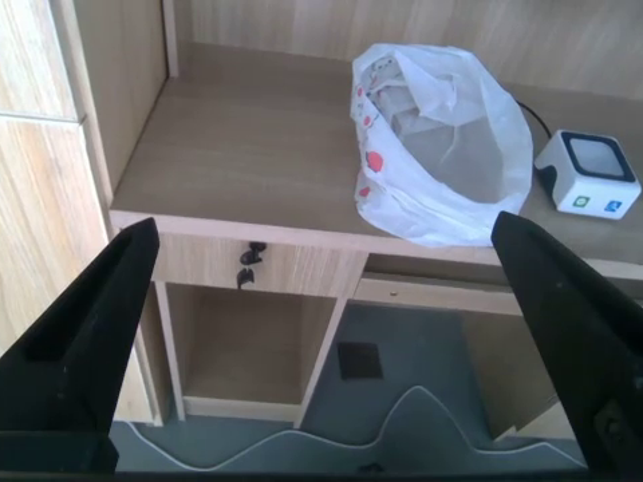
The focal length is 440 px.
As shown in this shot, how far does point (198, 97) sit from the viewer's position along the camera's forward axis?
2.090 feet

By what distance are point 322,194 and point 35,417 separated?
0.487 metres

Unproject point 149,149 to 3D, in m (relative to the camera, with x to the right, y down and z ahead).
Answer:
(-0.216, -0.114, 0.542)

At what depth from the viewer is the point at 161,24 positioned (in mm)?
597

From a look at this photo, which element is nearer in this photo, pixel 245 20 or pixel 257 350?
pixel 245 20

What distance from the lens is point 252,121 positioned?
2.043 feet

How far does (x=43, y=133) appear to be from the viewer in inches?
15.62

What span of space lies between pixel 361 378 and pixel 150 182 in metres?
0.751

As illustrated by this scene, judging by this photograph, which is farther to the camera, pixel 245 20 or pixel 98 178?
pixel 245 20

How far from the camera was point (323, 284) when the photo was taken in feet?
1.935

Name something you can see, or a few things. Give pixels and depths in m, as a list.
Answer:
- bag (436, 127): 0.674 m

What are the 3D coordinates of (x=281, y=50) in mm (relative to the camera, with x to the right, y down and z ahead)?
(-70, -327, 768)

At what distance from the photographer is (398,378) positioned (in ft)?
3.585

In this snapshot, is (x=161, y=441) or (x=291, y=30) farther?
(x=161, y=441)

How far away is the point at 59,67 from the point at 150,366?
0.512 m

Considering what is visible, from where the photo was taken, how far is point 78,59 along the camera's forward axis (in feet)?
1.203

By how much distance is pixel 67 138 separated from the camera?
1.319 ft

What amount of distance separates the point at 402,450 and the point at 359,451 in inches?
3.80
